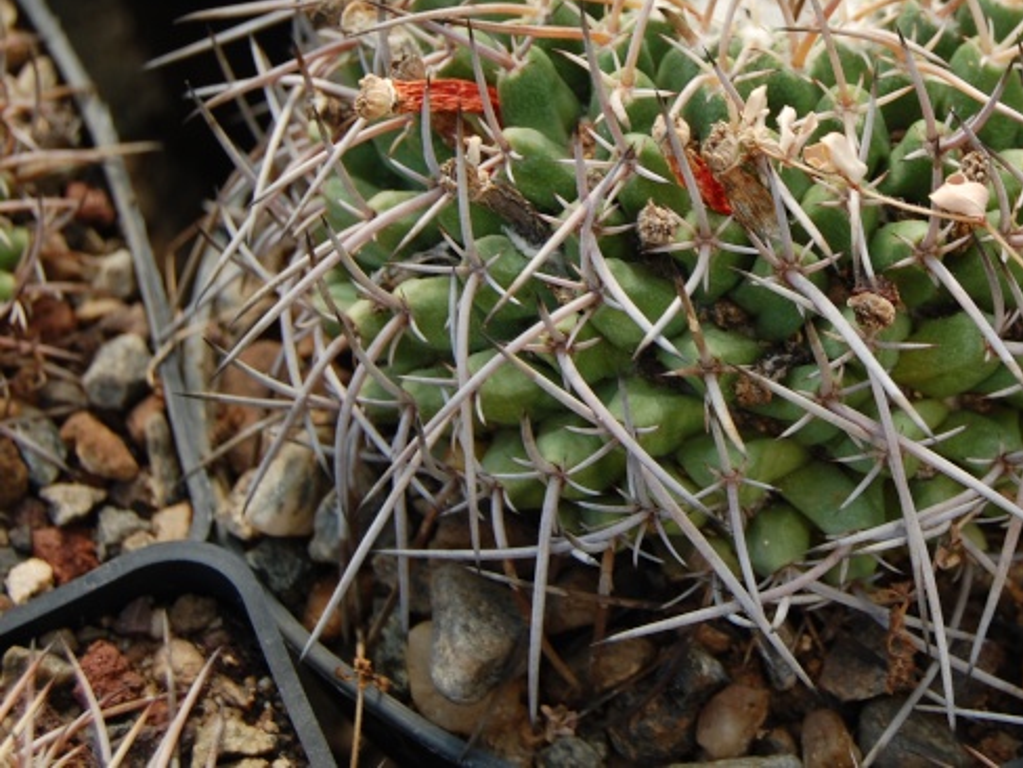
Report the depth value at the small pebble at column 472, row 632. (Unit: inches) 9.4 in
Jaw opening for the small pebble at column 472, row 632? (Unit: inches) 0.4 in
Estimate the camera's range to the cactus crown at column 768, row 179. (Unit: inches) 8.4 in
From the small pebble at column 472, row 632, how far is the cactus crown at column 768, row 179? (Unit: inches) 2.3 in
